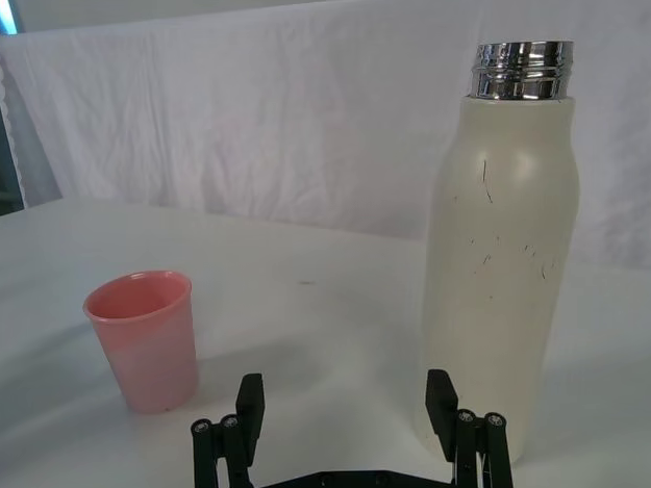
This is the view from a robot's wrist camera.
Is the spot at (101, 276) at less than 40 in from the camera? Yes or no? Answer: Yes
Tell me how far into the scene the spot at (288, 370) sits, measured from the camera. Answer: Around 12.8 in
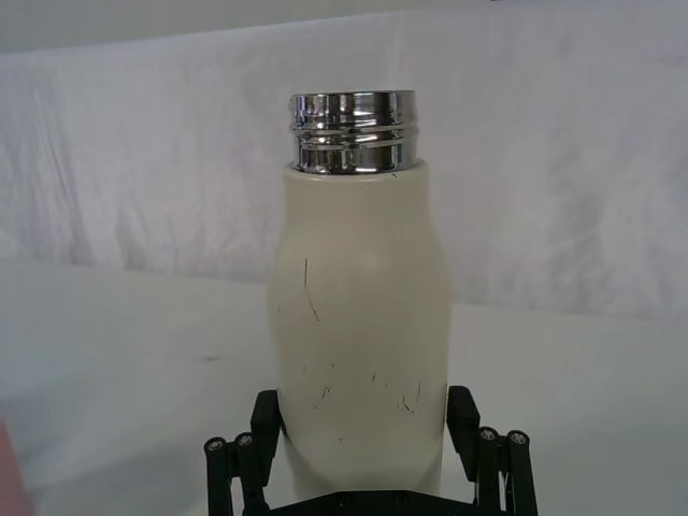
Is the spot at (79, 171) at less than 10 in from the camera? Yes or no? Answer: No
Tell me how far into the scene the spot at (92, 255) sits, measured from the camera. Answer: Around 28.0 in
